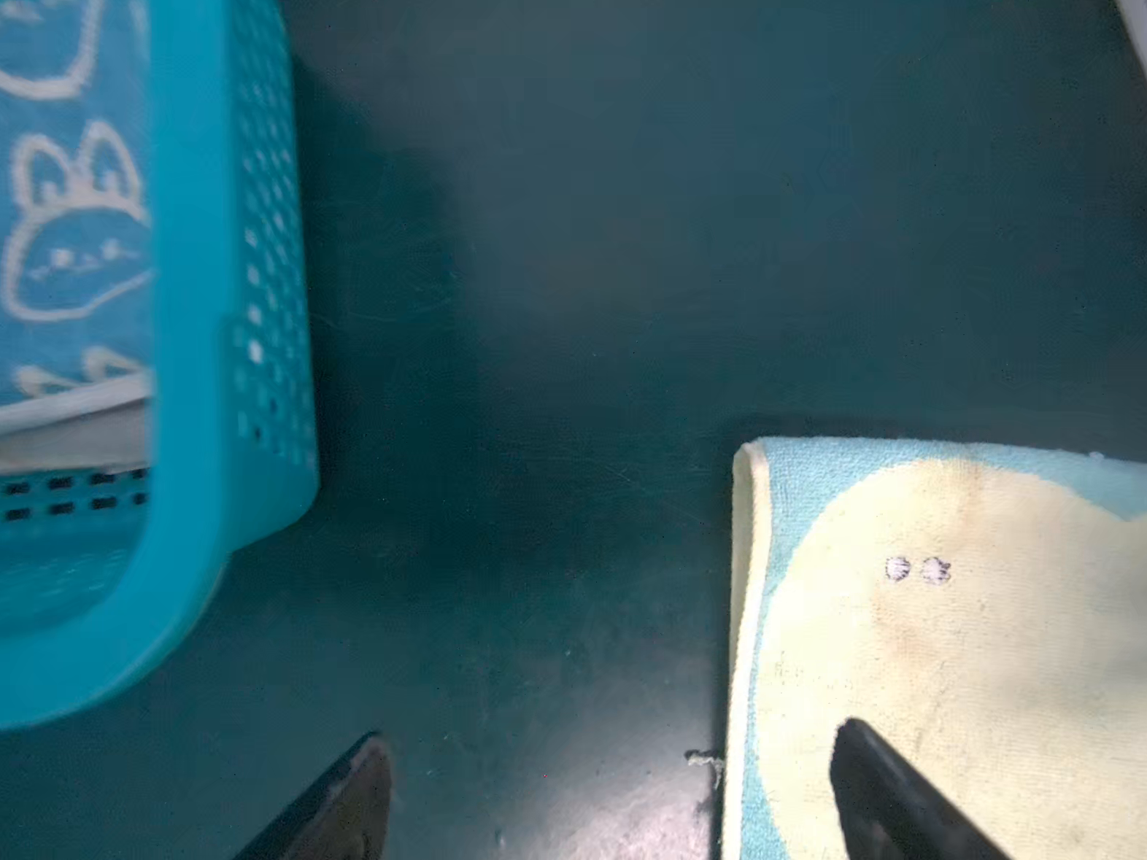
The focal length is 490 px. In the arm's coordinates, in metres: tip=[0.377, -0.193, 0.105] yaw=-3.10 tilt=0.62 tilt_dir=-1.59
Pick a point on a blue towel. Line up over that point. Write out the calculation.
Blue towel: at (36, 271)
Going straight down, the gripper lands at: (594, 634)
Gap right in the image ≈ -0.178 m
Gap up in the image ≈ 0.116 m
Image right, in the arm's axes = (cos(yaw), sin(yaw)) = (cos(-3.10), sin(-3.10)) = (-0.999, -0.042)
Image up, in the arm's axes = (-sin(yaw), cos(yaw)) = (0.042, -0.999)
Move = gap right × image right + gap up × image up = -0.178 × (-0.999, -0.042) + 0.116 × (0.042, -0.999) = (0.183, -0.108) m
New position = tip + move = (0.377, -0.193) + (0.183, -0.108) = (0.560, -0.301) m
Distance to move = √(0.183² + (-0.108)²) = 0.212 m
Already lined up (within 0.02 m)? 0.212 ≥ 0.02, so no
